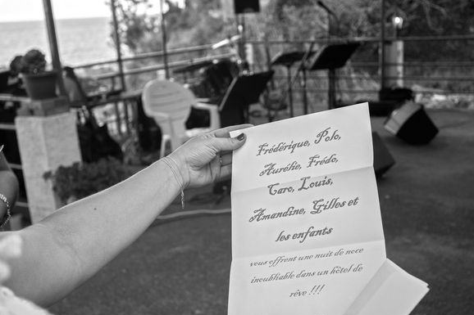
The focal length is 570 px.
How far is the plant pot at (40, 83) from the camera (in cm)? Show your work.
Edges: (24, 85), (57, 85)
Physical span: about 24.5 cm
Span in pixels = 57 - 24 = 33 px
Distance from the camera = focal length * physical span / span in pixels = 570 * 24.5 / 33 = 423.2 cm
